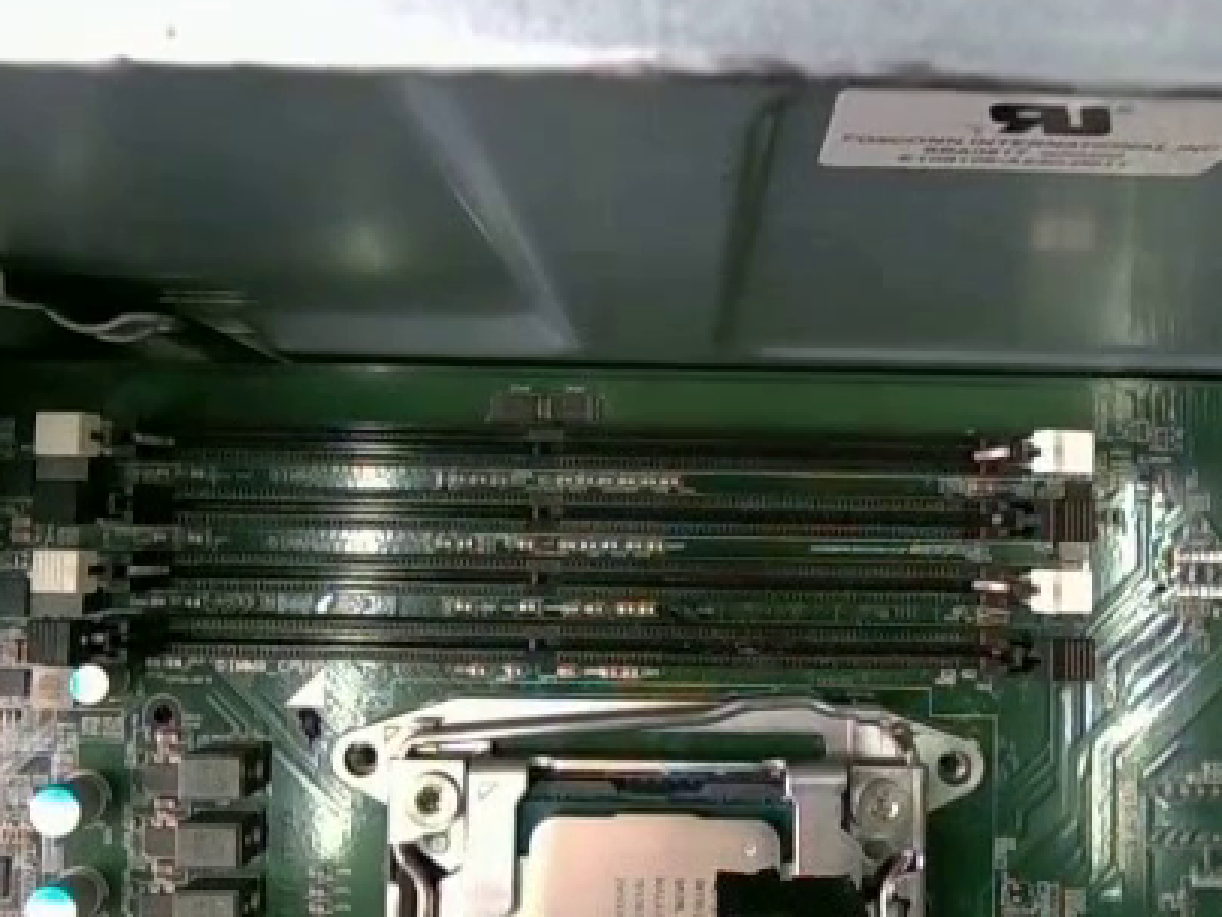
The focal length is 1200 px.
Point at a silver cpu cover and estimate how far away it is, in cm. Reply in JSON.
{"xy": [564, 830], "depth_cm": 18.2}
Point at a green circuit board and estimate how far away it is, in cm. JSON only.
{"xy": [1208, 839], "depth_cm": 19.1}
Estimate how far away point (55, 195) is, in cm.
11.9
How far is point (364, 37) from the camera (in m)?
0.045
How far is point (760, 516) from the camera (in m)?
0.191
